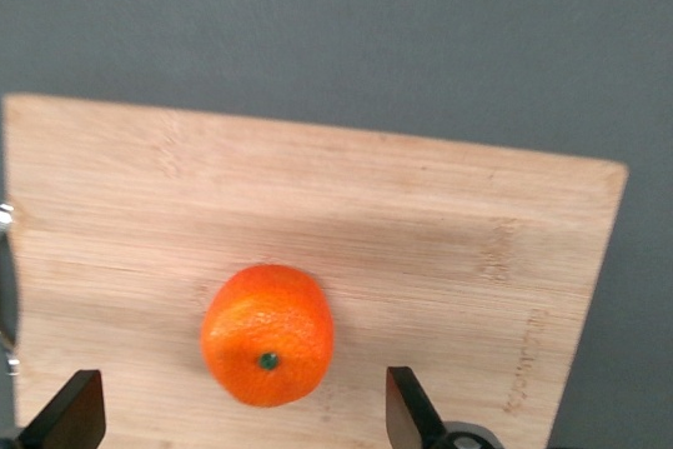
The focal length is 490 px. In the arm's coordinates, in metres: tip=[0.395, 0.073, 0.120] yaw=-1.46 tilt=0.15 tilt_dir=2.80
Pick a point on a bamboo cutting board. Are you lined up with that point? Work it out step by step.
Bamboo cutting board: at (455, 254)
Where the gripper would land: (262, 325)
Error right in the picture ≈ 0.101 m
Error up in the picture ≈ 0.017 m
Picture right, in the arm's axes = (cos(yaw), sin(yaw)) = (cos(-1.46), sin(-1.46)) = (0.111, -0.994)
Picture up, in the arm's axes = (-sin(yaw), cos(yaw)) = (0.994, 0.111)
Move = error right · picture right + error up · picture up = 0.101 · (0.111, -0.994) + 0.017 · (0.994, 0.111) = (0.028, -0.099) m
New position = tip + move = (0.395, 0.073) + (0.028, -0.099) = (0.423, -0.026) m
Length of the move = √(0.028² + (-0.099)²) = 0.103 m
Lined up (within 0.02 m)? 0.103 ≥ 0.02, so no
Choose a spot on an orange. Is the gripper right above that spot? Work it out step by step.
Orange: at (266, 329)
Where the gripper would land: (262, 325)
Error right in the picture ≈ 0.002 m
Error up in the picture ≈ -0.002 m
Picture right, in the arm's axes = (cos(yaw), sin(yaw)) = (cos(-1.46), sin(-1.46)) = (0.111, -0.994)
Picture up, in the arm's axes = (-sin(yaw), cos(yaw)) = (0.994, 0.111)
Move = error right · picture right + error up · picture up = 0.002 · (0.111, -0.994) + (-0.002) · (0.994, 0.111) = (-0.002, -0.002) m
New position = tip + move = (0.395, 0.073) + (-0.002, -0.002) = (0.393, 0.071) m
Length of the move = √((-0.002)² + (-0.002)²) = 0.003 m
Lined up (within 0.02 m)? 0.003 < 0.02, so yes
